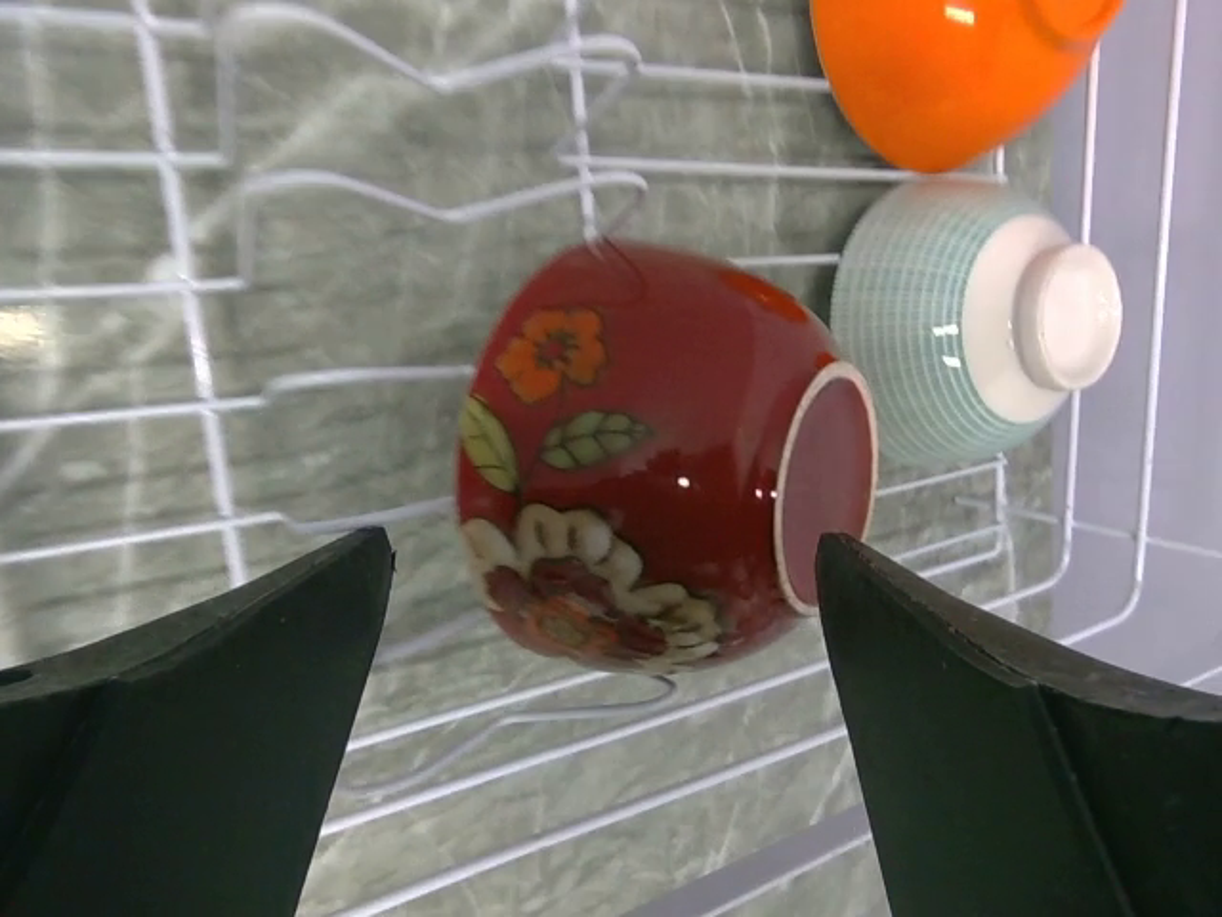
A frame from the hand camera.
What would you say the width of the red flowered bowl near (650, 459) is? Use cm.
10 cm
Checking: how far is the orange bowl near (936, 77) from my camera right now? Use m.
0.24 m
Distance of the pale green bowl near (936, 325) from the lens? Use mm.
251 mm
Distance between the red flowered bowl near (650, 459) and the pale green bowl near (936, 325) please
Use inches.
6 in
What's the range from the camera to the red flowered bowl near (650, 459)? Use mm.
150 mm
